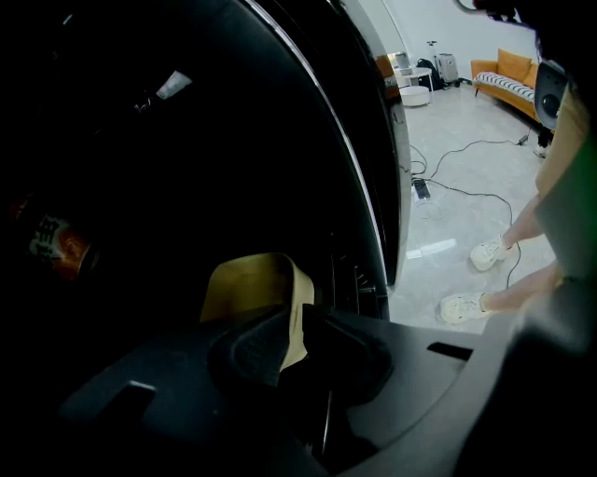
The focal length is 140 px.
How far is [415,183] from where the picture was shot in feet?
3.21

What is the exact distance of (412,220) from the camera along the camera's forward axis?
0.90 meters

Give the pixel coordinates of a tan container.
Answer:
(247,284)

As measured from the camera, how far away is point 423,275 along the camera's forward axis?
705mm

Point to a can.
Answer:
(54, 247)
